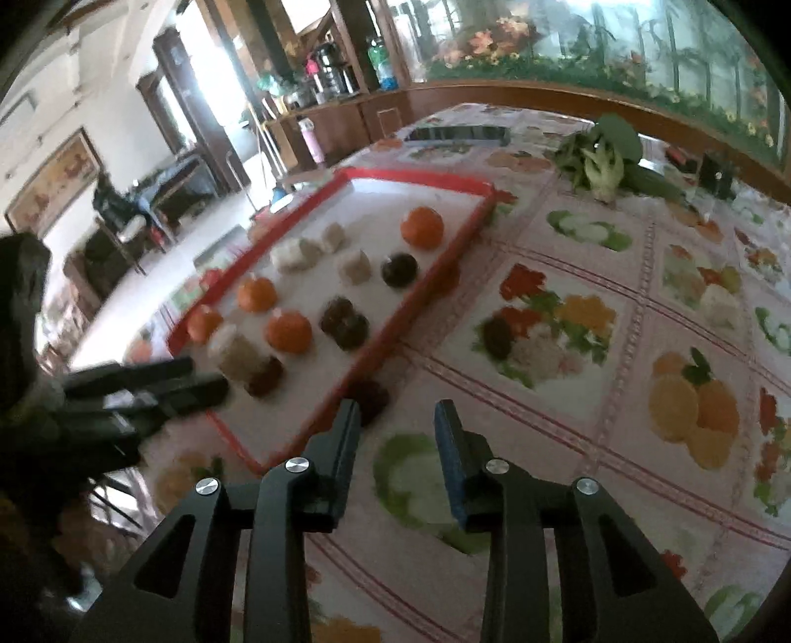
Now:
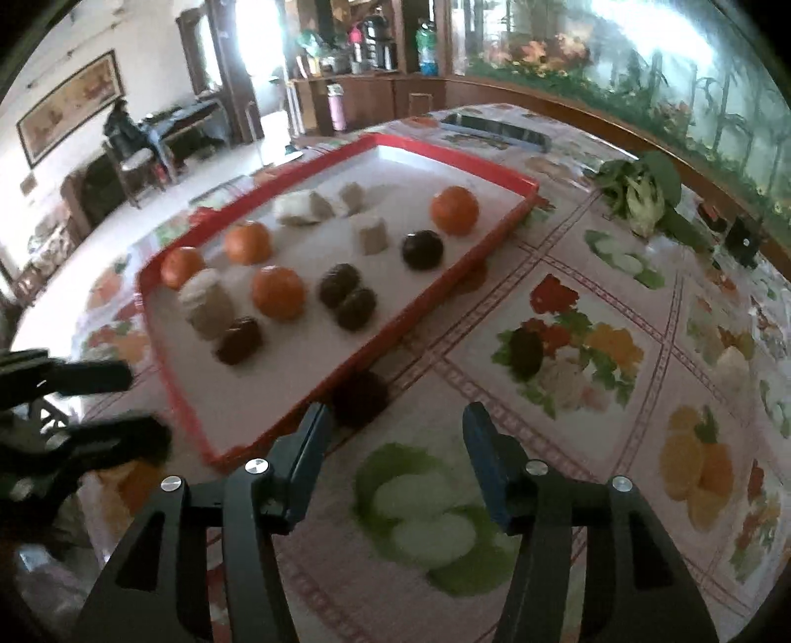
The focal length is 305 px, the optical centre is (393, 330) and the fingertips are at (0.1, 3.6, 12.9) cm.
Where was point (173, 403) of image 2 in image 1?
[222, 437]
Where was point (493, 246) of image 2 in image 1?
[459, 251]
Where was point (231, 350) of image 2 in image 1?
[258, 386]
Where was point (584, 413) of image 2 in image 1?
[562, 379]
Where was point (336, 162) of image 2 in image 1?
[317, 205]
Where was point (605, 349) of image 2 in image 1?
[576, 318]
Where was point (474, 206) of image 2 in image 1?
[438, 220]
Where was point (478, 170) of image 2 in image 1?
[441, 183]
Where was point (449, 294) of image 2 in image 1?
[427, 302]
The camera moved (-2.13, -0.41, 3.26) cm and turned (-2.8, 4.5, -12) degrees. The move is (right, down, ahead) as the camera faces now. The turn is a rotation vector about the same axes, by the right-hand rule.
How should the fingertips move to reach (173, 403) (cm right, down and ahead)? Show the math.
Same point in image 1: (222, 437)
Lens distortion: too large to triangulate
Depth by eye ≈ 11.2 cm
Right of the camera ≈ -10.3 cm
Down from the camera ≈ 3.4 cm
Offset = (right, down, depth) − fingertips = (-10.3, 3.4, 11.2) − (0.1, 3.6, 12.9) = (-10.4, -0.2, -1.7) cm
Would closing now pinch that exact spot? no
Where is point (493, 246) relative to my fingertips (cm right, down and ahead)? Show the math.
Same point in image 1: (459, 251)
Lens distortion: too large to triangulate
Depth by eye ≈ 19.4 cm
Right of the camera ≈ 6.8 cm
Down from the camera ≈ -5.7 cm
Offset = (right, down, depth) − fingertips = (6.8, -5.7, 19.4) − (0.1, 3.6, 12.9) = (6.7, -9.3, 6.5) cm
Would closing now pinch that exact spot? no
